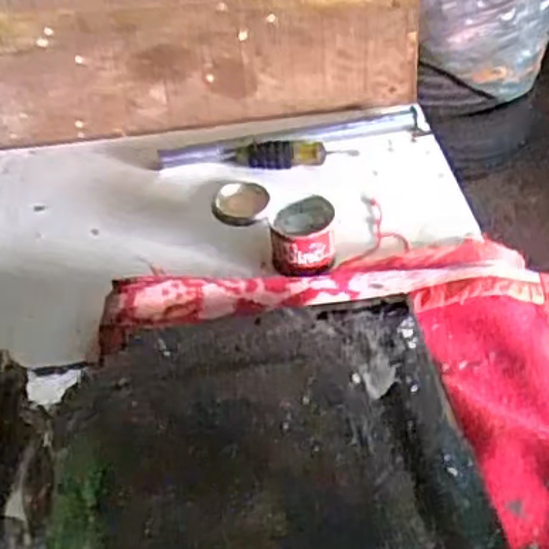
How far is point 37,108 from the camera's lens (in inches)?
40.55

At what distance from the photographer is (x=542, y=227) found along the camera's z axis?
1.85m

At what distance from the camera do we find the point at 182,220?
0.94m

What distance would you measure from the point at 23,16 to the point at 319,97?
0.36 meters

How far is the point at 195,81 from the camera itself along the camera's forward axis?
1021 mm

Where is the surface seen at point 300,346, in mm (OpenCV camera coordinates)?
(22, 62, 703)

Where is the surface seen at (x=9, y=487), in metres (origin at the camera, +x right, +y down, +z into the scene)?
(-0.192, 0.155, 0.621)

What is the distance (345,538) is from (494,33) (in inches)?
51.89

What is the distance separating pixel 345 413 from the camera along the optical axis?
664 millimetres

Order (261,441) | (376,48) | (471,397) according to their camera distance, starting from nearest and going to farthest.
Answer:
(261,441) < (471,397) < (376,48)

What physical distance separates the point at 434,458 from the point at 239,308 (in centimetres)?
24.9

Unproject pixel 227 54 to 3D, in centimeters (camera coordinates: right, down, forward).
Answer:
(-5.7, -27.0, 100.9)

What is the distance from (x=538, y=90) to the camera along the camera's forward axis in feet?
5.77

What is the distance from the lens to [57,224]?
3.178ft

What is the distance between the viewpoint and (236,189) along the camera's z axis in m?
0.96

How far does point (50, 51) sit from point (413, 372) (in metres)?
0.60

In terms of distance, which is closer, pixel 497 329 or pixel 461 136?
pixel 497 329

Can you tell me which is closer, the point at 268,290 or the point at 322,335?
the point at 322,335

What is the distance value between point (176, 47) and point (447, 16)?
783mm

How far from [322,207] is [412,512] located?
37.2cm

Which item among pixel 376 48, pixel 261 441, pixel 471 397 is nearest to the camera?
pixel 261 441

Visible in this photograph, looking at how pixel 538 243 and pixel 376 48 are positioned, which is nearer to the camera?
pixel 376 48

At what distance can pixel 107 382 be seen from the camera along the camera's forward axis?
2.286 feet
